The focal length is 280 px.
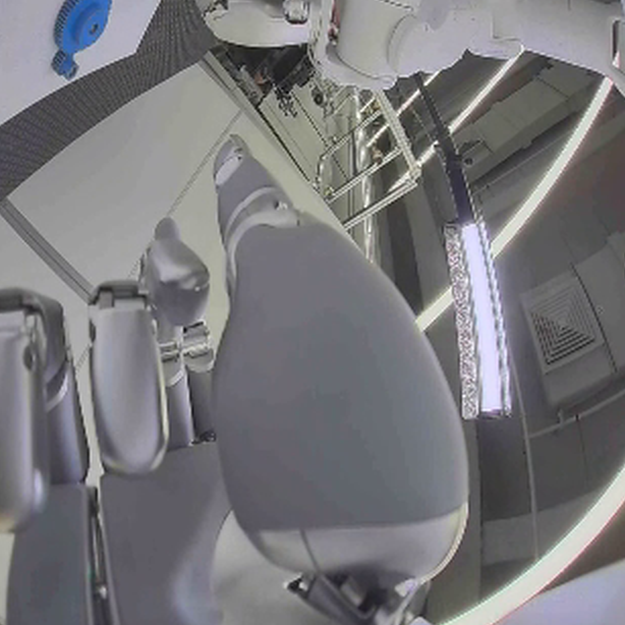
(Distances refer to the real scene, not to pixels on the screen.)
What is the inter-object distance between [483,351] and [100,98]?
0.828 metres

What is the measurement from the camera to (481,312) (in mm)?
607

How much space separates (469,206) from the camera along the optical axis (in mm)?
655

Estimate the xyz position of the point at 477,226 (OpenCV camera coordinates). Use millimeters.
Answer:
(421, -156, 635)

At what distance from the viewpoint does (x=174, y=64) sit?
1.441 ft

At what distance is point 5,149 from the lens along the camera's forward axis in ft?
0.449

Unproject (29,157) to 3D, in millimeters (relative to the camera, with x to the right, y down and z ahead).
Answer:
(-331, -146, 189)

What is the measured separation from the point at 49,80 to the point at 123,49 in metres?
0.130

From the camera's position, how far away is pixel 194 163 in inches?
44.66

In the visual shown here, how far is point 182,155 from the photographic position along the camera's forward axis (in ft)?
3.444

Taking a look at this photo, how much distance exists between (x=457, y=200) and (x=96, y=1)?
2.534ft

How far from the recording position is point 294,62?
1660mm

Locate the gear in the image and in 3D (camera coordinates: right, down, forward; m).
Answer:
(78, 15), at (-0.174, -0.192, 0.111)

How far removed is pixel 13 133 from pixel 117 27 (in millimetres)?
151

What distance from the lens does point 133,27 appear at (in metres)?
0.210
